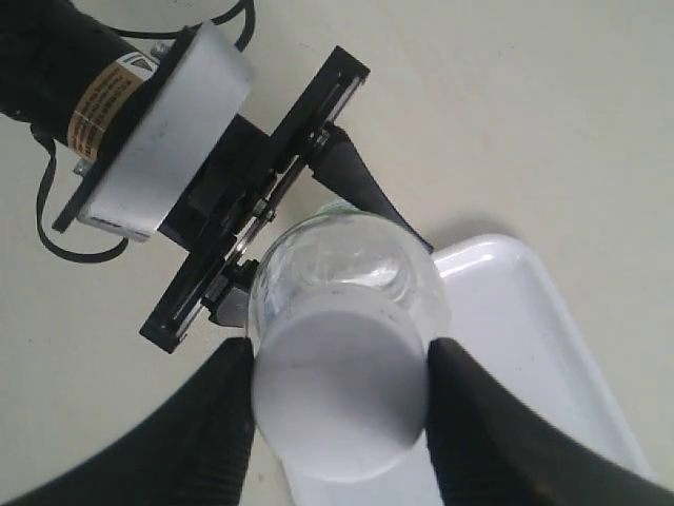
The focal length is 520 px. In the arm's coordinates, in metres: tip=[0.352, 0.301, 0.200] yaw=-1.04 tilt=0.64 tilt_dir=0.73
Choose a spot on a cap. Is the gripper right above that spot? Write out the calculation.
Cap: pixel (337, 391)
Spot straight below the gripper: (380, 377)
Gap right in the image ≈ 0.001 m
Gap up in the image ≈ -0.002 m
Image right, in the arm's axes = (cos(yaw), sin(yaw)) = (cos(-1.04), sin(-1.04)) = (0.506, -0.862)
Image up, in the arm's axes = (-sin(yaw), cos(yaw)) = (0.862, 0.506)
Move = gap right * image right + gap up * image up = 0.001 * (0.506, -0.862) + (-0.002) * (0.862, 0.506) = (-0.001, -0.002) m
Goal = tip + move = (0.352, 0.301) + (-0.001, -0.002) = (0.351, 0.299) m
Distance to move = sqrt((-0.001)^2 + (-0.002)^2) = 0.002 m
Lined up (within 0.02 m)? 0.002 < 0.02, so yes
